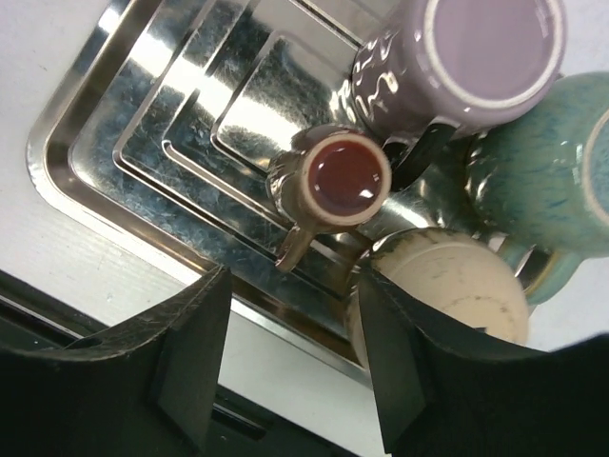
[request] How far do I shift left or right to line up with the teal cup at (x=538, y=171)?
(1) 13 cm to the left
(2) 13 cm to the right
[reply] (2) 13 cm to the right
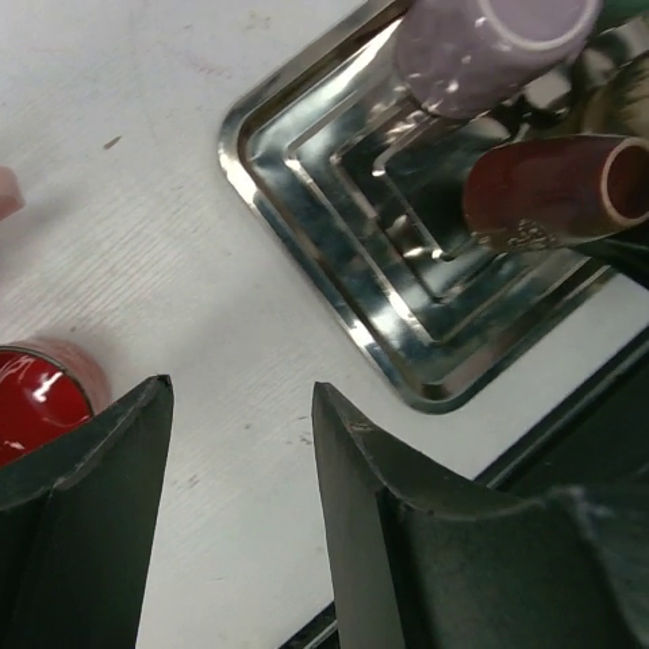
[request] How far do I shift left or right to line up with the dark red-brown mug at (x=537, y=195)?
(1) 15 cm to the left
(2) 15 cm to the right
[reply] (2) 15 cm to the right
